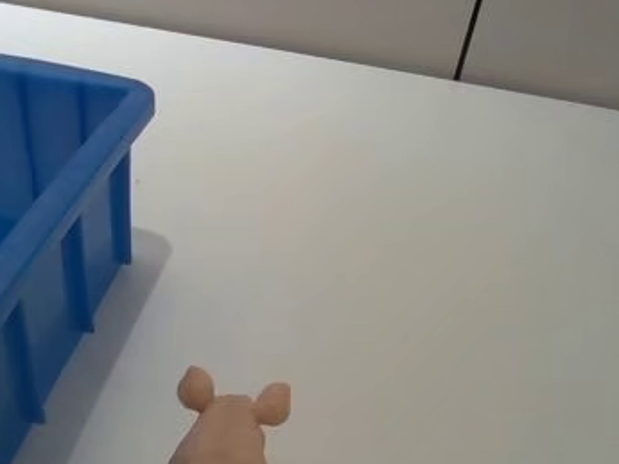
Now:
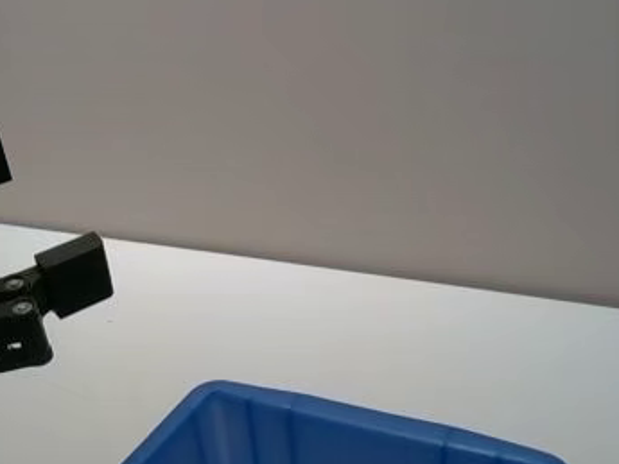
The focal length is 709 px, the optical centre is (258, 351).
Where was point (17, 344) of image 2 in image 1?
moved
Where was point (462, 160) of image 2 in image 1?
out of view
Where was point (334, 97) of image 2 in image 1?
out of view
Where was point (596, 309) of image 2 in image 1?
[240, 41]
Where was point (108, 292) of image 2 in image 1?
out of view
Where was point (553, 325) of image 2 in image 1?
[196, 51]
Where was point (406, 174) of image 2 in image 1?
out of view
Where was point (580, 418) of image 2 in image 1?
[208, 120]
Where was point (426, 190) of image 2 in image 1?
out of view
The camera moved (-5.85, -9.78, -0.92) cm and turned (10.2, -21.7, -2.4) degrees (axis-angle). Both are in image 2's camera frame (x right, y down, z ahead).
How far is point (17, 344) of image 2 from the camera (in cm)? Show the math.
Match in image 1: it moved, so can't triangulate
Depth by eye ≈ 18.2 cm
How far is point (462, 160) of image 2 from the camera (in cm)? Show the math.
Match in image 1: out of view, so can't triangulate
Depth by eye ≈ 52.4 cm
